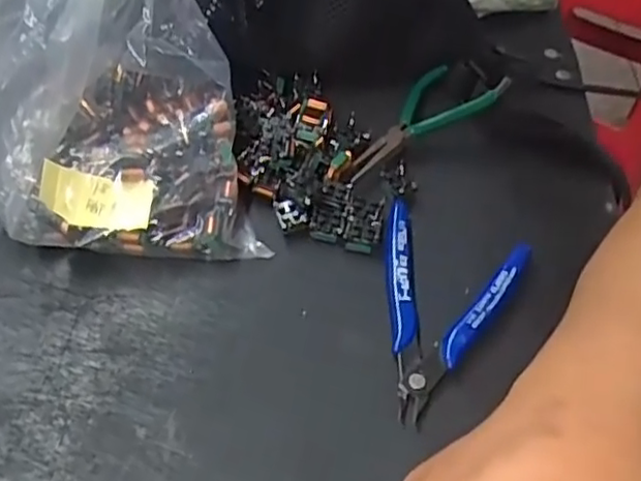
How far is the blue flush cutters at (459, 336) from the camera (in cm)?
34.6
